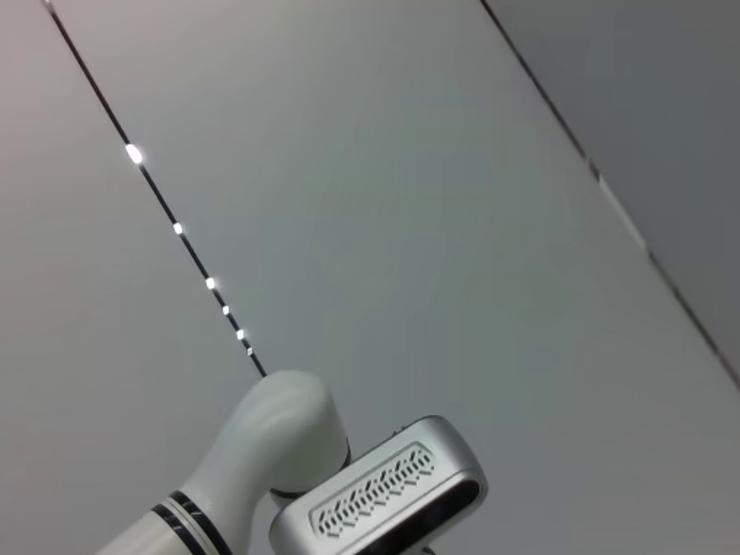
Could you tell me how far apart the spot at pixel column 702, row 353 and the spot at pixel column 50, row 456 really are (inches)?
about 25.3 inches
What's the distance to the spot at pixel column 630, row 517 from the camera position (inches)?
about 33.6 inches
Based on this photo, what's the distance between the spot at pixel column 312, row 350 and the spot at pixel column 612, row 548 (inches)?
about 13.8 inches
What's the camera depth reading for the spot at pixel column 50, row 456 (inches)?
about 33.0 inches
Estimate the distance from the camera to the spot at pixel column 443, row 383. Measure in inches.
about 34.3 inches
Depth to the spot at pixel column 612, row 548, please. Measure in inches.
about 33.3 inches
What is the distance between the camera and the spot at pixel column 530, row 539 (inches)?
about 33.3 inches
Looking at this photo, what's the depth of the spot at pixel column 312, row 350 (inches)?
about 34.4 inches
